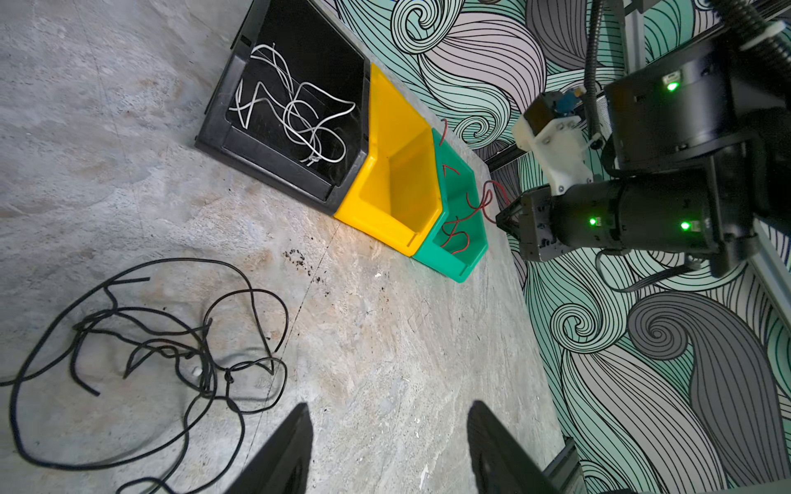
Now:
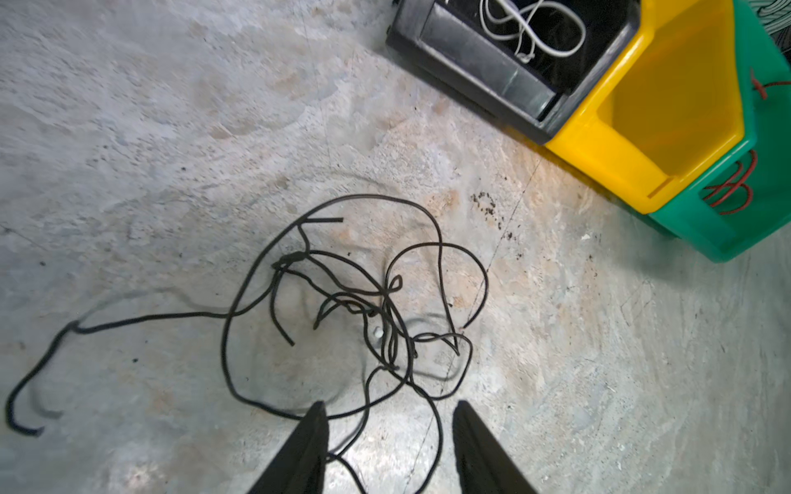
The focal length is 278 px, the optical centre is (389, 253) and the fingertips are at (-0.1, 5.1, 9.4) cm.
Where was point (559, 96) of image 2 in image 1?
[333, 185]
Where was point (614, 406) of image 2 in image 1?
[409, 392]
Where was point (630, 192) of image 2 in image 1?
[396, 243]
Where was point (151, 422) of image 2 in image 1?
out of view
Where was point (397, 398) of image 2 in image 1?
[219, 425]
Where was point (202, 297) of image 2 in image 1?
out of view
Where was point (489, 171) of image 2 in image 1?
[298, 233]
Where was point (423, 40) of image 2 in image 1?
[225, 147]
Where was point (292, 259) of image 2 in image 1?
[97, 318]
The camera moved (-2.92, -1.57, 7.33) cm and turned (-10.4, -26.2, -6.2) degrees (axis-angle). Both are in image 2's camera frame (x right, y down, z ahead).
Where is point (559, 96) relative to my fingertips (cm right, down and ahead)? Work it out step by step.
In image 1: (333, 185)
Lens distortion: small
With the camera's turn undone = (333, 185) rotated by (10.4, 26.2, 6.2) degrees = (475, 127)
Shift in x = 475 - 559 = -84 px
Pixels from centre = 475 - 389 = 86 px
Depth = (focal length · move right - pixels from centre · move ahead) / shift = (278 · (-2.92) - 86 · 7.33) / (-84) = (-811.76 - 630.38) / (-84) = -1442.14 / (-84) = 17.2 cm
Right of the camera ≈ 10.6 cm
Down from the camera ≈ -9.2 cm
Offset = (right, down, depth) - fingertips = (10.6, -9.2, 17.2) - (-0.1, 5.1, 9.4) = (10.7, -14.3, 7.8) cm
Is that point where the fingertips would close? no
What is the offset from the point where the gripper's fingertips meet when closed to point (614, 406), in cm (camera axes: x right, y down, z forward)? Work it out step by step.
In image 1: (409, 392)
Lens distortion: small
With the camera's turn undone = (409, 392) rotated by (10.4, 26.2, 6.2) degrees = (530, 355)
Shift in x = 530 - 614 = -84 px
Pixels from centre = 530 - 389 = 141 px
Depth = (focal length · move right - pixels from centre · move ahead) / shift = (278 · (-2.92) - 141 · 7.33) / (-84) = (-811.76 - 1033.53) / (-84) = -1845.29 / (-84) = 22.0 cm
Right of the camera ≈ 17.9 cm
Down from the camera ≈ 11.4 cm
Offset = (right, down, depth) - fingertips = (17.9, 11.4, 22.0) - (-0.1, 5.1, 9.4) = (18.0, 6.3, 12.6) cm
Is that point where the fingertips would close? no
